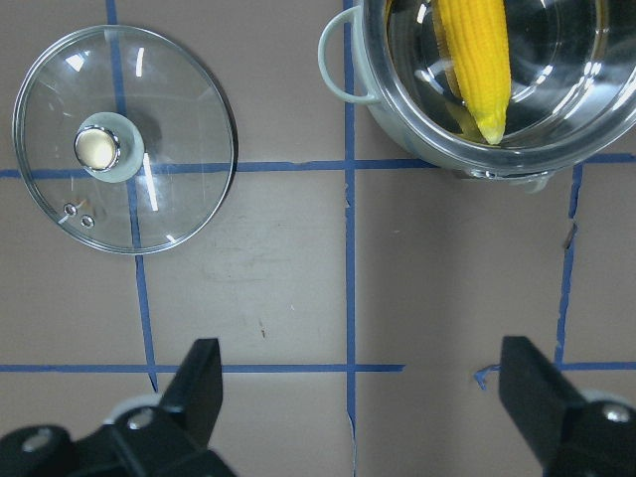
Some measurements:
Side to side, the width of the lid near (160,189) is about 24 centimeters.
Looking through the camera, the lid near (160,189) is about 50 centimeters away.
